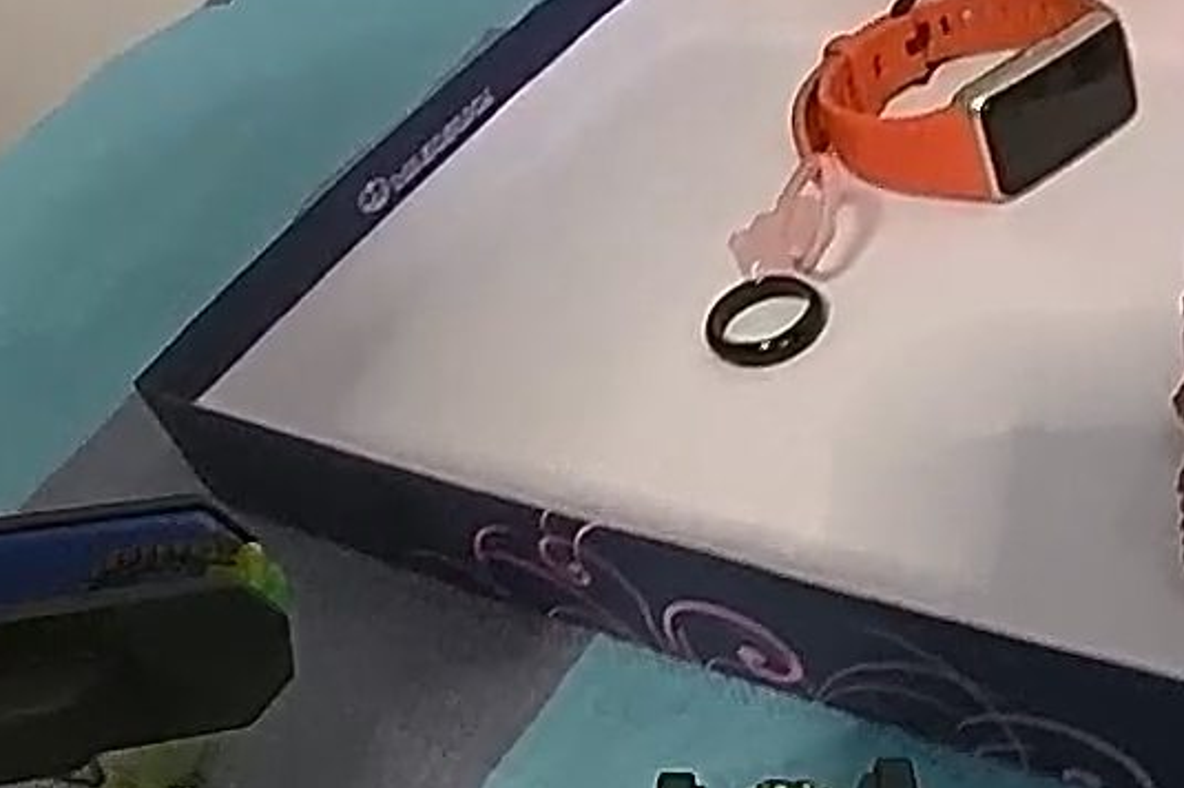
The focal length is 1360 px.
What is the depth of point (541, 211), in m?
0.305
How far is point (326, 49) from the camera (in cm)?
44.3
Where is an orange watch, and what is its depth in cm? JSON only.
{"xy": [1050, 94], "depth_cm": 24.9}
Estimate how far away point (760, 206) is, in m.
0.279
